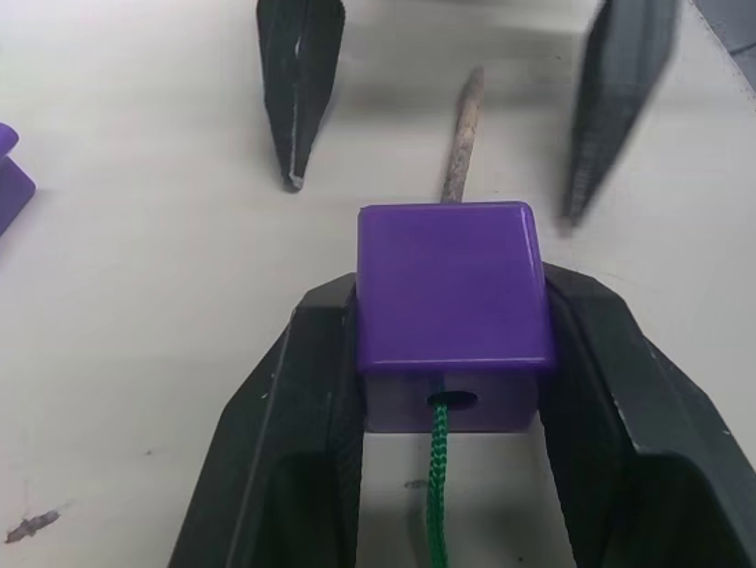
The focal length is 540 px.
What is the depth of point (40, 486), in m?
0.087
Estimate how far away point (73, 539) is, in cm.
8.2
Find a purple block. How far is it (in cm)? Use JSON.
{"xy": [452, 307], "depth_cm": 7.8}
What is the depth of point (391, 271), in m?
0.082
